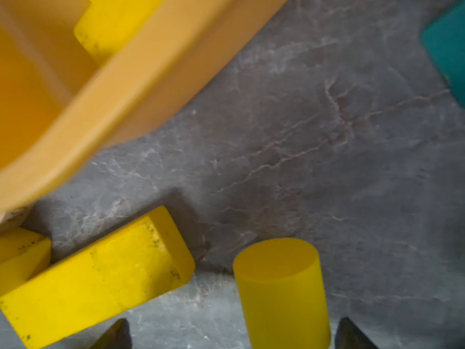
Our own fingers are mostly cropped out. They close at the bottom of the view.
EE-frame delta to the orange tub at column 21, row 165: left by 3.2 cm / up by 7.3 cm / back by 2.6 cm
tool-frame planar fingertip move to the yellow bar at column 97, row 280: left by 5.5 cm / up by 1.0 cm
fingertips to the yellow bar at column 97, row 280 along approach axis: 1.6 cm
